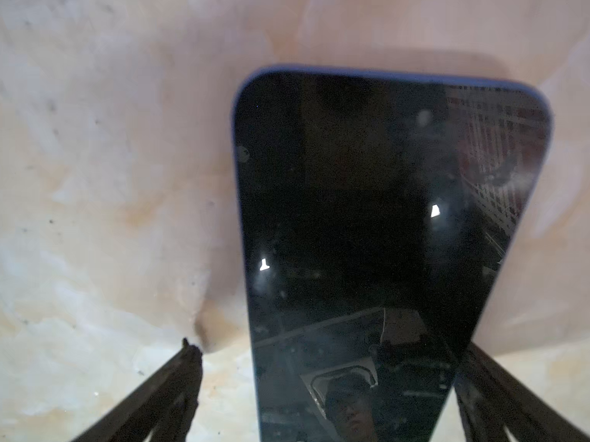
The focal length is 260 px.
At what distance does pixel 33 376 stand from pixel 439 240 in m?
0.174

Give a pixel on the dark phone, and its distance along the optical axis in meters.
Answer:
(373, 212), 0.062 meters

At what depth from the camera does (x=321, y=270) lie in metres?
0.071

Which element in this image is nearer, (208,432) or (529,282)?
(529,282)

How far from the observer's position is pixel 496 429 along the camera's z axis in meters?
0.073

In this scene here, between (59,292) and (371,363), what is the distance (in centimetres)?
11.3

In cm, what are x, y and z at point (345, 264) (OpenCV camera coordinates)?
(1.4, 1.1, 6.9)

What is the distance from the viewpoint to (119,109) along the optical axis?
2.91 inches

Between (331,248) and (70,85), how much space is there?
0.255 feet

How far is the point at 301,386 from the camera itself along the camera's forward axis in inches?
3.63

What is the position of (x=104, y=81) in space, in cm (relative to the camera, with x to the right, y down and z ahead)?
(-4.7, -3.3, 7.2)

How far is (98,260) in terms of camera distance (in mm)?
96

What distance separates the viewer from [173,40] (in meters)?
0.065

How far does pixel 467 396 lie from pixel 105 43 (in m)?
0.141

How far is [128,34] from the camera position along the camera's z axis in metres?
0.066

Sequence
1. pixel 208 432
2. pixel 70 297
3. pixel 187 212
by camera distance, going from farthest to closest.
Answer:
pixel 208 432 > pixel 70 297 > pixel 187 212

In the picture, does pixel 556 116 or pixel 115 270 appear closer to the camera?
pixel 556 116

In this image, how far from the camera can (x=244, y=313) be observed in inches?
3.79
